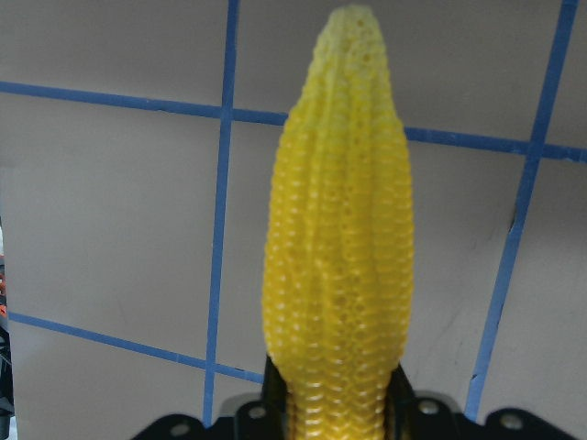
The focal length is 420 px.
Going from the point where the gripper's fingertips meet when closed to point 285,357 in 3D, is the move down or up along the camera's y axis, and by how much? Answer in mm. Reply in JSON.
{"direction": "up", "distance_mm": 20}

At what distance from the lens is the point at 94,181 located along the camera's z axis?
395 mm

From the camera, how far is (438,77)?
0.31m

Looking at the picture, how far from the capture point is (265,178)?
1.169ft

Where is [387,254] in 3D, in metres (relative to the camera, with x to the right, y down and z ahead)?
(0.025, 0.010, 0.116)

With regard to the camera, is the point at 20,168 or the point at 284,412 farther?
the point at 20,168

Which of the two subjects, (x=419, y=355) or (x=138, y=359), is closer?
(x=419, y=355)

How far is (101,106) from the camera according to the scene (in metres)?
0.38

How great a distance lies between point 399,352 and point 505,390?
11.15 inches

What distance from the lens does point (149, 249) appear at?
0.40 m

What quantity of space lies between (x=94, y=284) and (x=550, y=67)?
433 mm

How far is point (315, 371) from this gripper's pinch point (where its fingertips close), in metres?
0.05

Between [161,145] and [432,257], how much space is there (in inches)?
9.75

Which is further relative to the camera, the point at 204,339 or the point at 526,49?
the point at 204,339

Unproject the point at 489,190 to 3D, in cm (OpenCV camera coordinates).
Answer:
(14.4, -2.2, 31.8)

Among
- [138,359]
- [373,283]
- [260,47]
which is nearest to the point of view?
[373,283]

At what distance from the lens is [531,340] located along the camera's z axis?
33.4 centimetres

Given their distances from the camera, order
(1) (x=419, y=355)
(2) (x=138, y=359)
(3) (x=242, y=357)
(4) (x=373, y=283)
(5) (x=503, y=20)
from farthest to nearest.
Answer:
1. (2) (x=138, y=359)
2. (3) (x=242, y=357)
3. (1) (x=419, y=355)
4. (5) (x=503, y=20)
5. (4) (x=373, y=283)

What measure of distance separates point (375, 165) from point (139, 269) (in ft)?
1.12

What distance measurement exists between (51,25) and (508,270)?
43.6 centimetres

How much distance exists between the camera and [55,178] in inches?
15.90

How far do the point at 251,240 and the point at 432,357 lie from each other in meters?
0.18

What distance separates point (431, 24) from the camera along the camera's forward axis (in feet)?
0.99

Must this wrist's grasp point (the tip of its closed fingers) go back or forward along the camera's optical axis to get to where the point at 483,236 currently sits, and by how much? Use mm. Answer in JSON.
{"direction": "forward", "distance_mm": 165}

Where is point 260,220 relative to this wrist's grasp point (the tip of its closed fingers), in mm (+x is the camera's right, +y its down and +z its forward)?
(-44, -57, 205)

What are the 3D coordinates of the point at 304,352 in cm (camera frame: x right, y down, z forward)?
(0.2, 3.6, 11.6)

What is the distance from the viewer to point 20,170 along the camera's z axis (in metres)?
0.41
